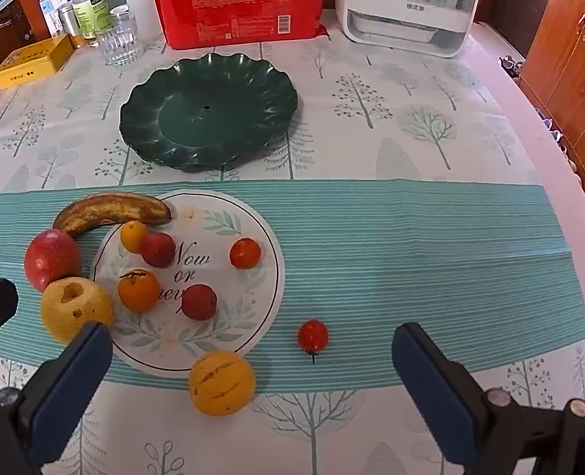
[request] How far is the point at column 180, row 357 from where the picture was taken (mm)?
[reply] About 280 millimetres.
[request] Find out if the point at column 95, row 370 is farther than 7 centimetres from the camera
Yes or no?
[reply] Yes.
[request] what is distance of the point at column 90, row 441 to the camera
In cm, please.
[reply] About 22.9 centimetres.
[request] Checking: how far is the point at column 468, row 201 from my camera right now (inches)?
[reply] About 15.0 inches.
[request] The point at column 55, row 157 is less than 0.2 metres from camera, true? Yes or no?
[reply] No.
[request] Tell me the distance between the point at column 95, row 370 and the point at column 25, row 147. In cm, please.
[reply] About 50.9 centimetres.
